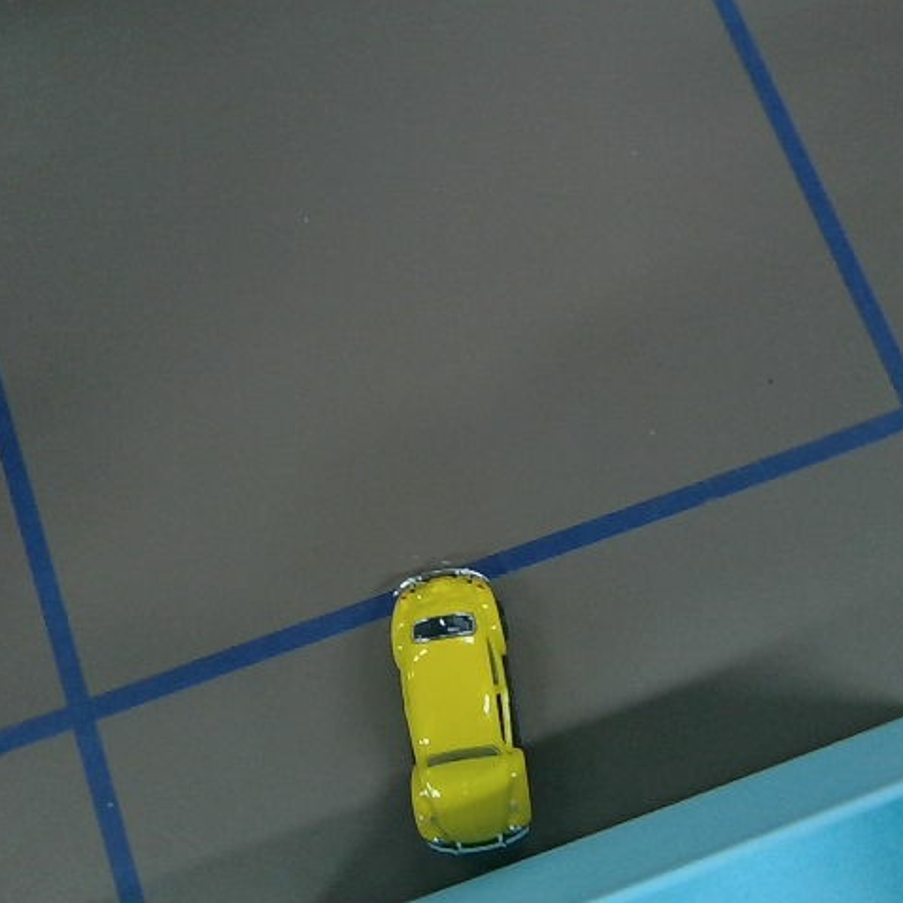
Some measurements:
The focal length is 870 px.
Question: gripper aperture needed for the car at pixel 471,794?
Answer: 4.0 cm

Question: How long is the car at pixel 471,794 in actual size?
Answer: 10.7 cm

